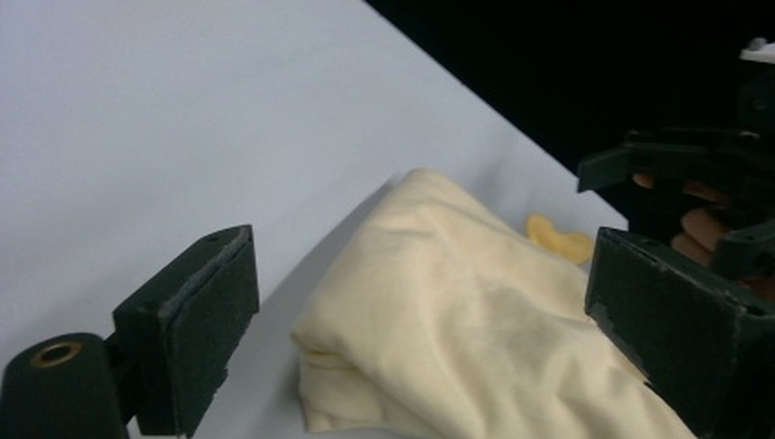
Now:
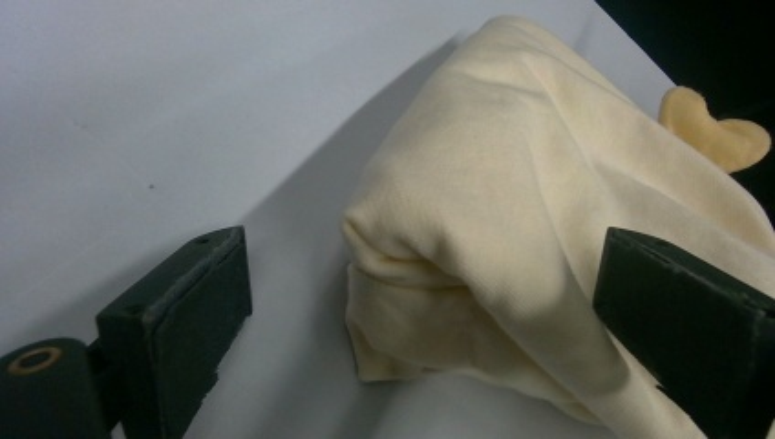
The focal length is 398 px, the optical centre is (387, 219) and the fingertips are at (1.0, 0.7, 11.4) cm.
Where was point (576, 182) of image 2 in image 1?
[449, 293]
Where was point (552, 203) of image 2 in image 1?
[428, 310]
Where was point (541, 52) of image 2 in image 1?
[437, 201]
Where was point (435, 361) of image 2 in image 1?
[357, 415]
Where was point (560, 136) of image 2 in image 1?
[440, 263]
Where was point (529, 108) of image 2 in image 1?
[417, 248]
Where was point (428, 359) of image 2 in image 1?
[352, 414]
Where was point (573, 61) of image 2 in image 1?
[463, 202]
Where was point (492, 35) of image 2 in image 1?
[404, 191]
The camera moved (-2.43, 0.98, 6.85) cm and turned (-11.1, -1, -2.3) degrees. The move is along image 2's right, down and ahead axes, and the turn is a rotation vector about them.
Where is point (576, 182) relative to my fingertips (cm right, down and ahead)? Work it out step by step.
In image 1: (449, 293)
Lens distortion: small
Corrected for the turn = (449, 293) rotated by (11.1, 1, 2.3) degrees = (454, 218)
Shift in x = 454 - 576 = -122 px
Pixels from centre = 454 - 387 = 67 px
Depth = (focal length * move right - pixels from centre * move ahead) / shift = (398 * (-2.43) - 67 * 6.85) / (-122) = (-967.14 - 458.95) / (-122) = -1426.09 / (-122) = 11.7 cm
Right of the camera = (x - centre x) * depth / focal length = (576 - 387) * 11.7 / 398 = 5.6 cm
Down from the camera = (y - centre y) * depth / focal length = (182 - 219) * 11.7 / 398 = -1.1 cm
From the fingertips = (right, down, depth) - fingertips = (5.6, -1.1, 11.7) - (1.0, 0.7, 11.4) = (4.6, -1.8, 0.3) cm
Would closing now pinch that exact spot? maybe
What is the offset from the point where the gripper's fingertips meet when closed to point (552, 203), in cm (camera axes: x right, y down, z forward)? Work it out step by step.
In image 1: (428, 310)
Lens distortion: small
Corrected for the turn = (428, 310) rotated by (11.1, 1, 2.3) degrees = (432, 233)
Shift in x = 432 - 552 = -120 px
Pixels from centre = 432 - 387 = 45 px
Depth = (focal length * move right - pixels from centre * move ahead) / shift = (398 * (-2.43) - 45 * 6.85) / (-120) = (-967.14 - 308.25) / (-120) = -1275.39 / (-120) = 10.6 cm
Right of the camera = (x - centre x) * depth / focal length = (552 - 387) * 10.6 / 398 = 4.4 cm
Down from the camera = (y - centre y) * depth / focal length = (203 - 219) * 10.6 / 398 = -0.4 cm
From the fingertips = (right, down, depth) - fingertips = (4.4, -0.4, 10.6) - (1.0, 0.7, 11.4) = (3.4, -1.1, -0.8) cm
Would closing now pinch that exact spot? maybe
